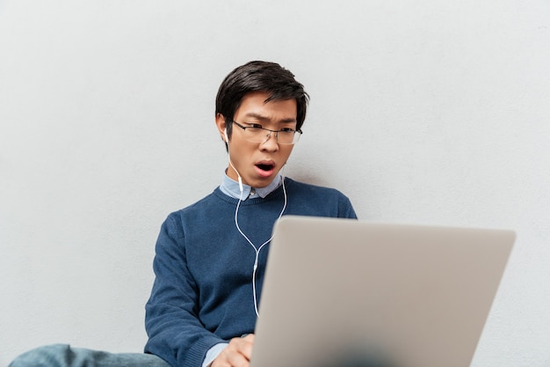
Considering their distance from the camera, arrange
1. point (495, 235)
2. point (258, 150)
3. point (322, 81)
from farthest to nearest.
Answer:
point (322, 81), point (258, 150), point (495, 235)

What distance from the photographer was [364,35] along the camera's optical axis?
59.7 inches

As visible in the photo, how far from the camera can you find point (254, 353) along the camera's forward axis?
761 millimetres

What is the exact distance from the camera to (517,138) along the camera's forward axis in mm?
1467

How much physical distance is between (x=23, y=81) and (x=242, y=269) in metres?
0.93

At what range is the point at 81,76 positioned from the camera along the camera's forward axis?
5.29ft

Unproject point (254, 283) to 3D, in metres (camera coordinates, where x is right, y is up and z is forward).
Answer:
(-0.05, -0.25, 1.31)

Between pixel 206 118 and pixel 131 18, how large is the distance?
38 centimetres

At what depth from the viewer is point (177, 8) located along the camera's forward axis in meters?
1.58

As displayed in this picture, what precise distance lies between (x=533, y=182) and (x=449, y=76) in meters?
0.38

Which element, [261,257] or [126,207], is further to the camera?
[126,207]

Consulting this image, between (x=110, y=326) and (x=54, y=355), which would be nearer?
(x=54, y=355)

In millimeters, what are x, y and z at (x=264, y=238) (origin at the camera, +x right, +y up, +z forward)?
(-26, -141, 1344)

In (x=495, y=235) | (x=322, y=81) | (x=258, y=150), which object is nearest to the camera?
(x=495, y=235)

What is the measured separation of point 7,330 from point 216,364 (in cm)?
101

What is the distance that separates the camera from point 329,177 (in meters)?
1.58

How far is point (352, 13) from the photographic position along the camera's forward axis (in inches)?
59.8

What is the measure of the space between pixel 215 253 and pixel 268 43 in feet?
2.11

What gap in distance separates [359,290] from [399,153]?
0.84m

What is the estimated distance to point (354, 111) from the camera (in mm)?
1543

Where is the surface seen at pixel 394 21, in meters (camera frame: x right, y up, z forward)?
(0.34, 0.46, 1.50)

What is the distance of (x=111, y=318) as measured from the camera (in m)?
1.66
